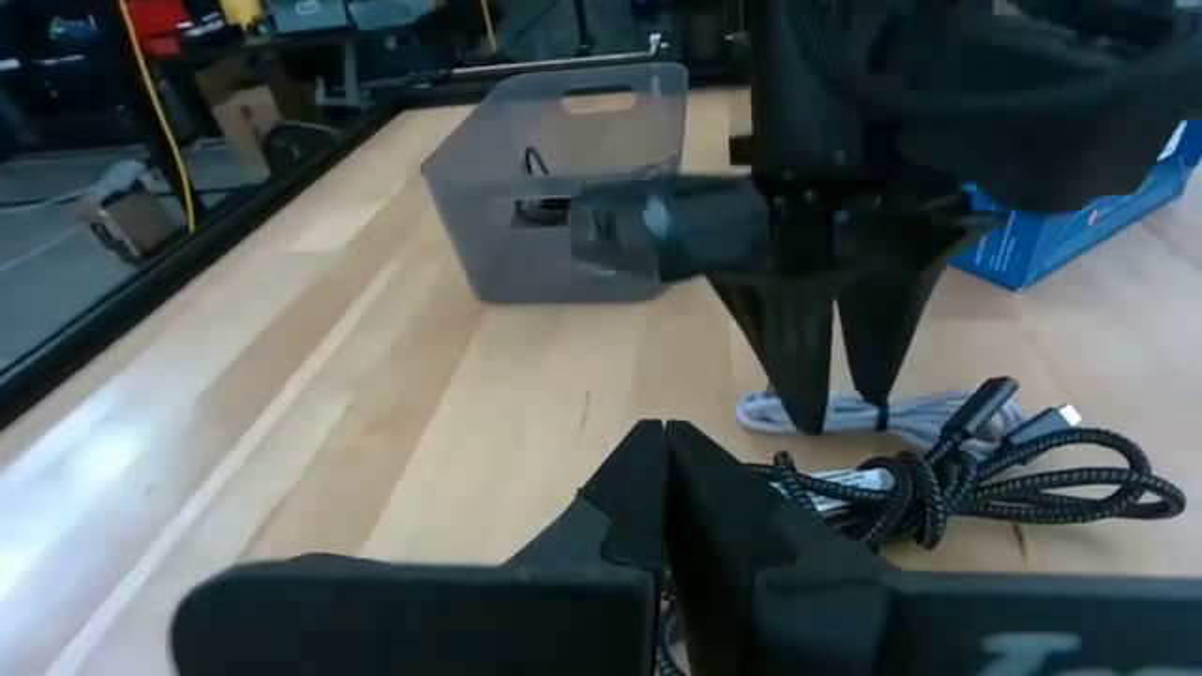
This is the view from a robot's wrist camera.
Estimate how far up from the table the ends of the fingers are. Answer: 115 millimeters
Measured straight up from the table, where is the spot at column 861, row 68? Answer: 149 millimeters
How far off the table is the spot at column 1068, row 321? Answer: 0 millimeters
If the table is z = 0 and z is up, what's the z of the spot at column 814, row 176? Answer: 120 millimeters
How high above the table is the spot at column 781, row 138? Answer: 130 millimeters
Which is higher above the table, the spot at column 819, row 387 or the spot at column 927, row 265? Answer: The spot at column 927, row 265
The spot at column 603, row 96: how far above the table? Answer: 64 millimeters
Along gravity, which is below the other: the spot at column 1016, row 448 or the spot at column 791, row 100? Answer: The spot at column 1016, row 448
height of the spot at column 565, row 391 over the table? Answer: 0 millimeters
